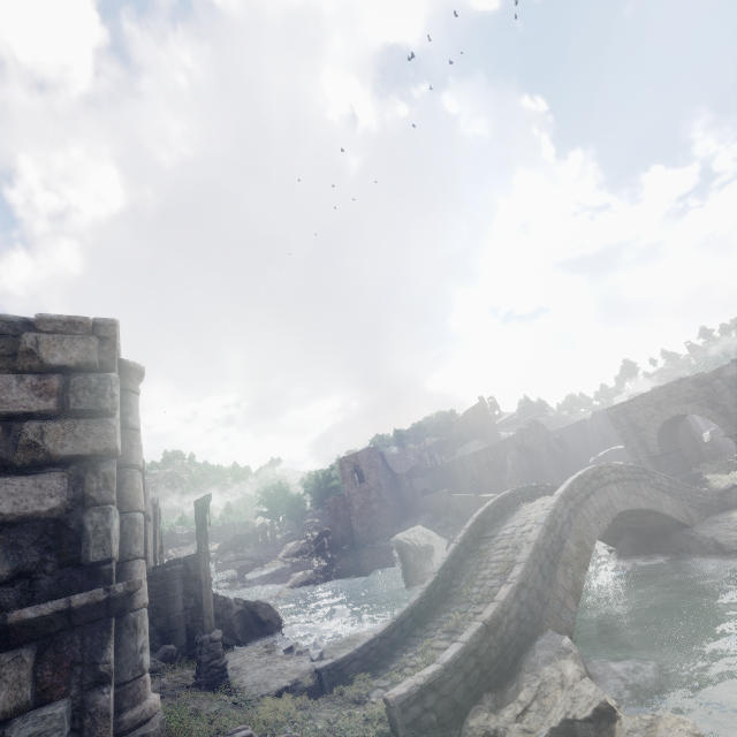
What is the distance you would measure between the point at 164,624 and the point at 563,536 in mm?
13516

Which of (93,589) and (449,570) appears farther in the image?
(449,570)

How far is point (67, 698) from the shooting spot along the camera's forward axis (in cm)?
381

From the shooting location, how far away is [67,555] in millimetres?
4301

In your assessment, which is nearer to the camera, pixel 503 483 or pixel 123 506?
pixel 123 506

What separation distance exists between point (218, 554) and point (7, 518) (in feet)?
288

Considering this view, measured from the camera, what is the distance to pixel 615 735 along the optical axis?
5.32 metres

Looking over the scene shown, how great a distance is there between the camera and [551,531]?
10.9 m

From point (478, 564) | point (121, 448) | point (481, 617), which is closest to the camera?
point (121, 448)

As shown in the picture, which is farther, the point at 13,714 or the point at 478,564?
the point at 478,564

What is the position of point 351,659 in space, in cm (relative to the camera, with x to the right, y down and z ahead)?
(-47, 811, 1027)

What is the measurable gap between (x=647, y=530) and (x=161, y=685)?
1793 cm

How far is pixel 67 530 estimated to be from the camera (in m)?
4.40

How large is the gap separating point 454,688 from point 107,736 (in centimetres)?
650

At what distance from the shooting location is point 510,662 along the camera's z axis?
8430 mm

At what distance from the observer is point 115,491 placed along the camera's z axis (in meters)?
5.05

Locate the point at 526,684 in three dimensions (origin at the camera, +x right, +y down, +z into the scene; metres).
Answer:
(3.13, 6.26, 7.29)

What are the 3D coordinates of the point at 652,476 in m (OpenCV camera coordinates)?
(11.36, 4.31, 14.75)

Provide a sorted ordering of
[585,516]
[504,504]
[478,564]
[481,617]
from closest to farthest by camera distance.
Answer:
[481,617]
[585,516]
[478,564]
[504,504]

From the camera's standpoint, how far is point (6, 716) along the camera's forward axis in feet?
11.6

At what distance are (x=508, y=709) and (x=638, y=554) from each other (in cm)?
1208

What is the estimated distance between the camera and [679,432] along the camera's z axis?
3144cm

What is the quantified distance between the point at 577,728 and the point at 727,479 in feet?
77.7
